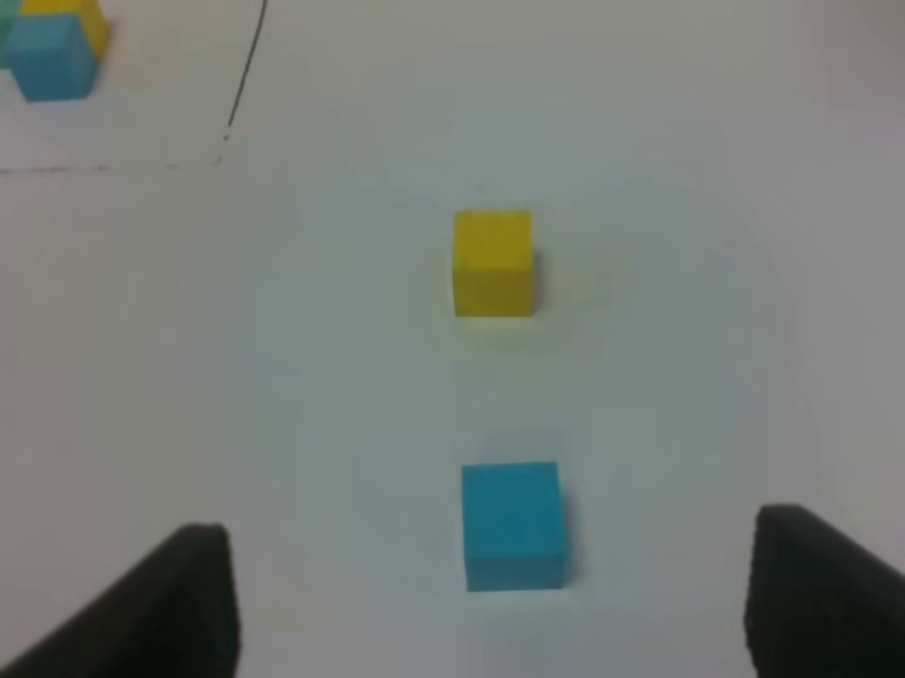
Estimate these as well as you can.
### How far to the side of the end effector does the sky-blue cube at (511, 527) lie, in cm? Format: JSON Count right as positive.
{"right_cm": 2.5}

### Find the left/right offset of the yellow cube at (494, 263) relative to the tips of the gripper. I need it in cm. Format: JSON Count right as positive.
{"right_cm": 2.6}

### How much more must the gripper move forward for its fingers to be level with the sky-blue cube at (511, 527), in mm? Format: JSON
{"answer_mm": 186}

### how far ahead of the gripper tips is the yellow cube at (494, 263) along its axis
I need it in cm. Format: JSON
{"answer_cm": 30.8}

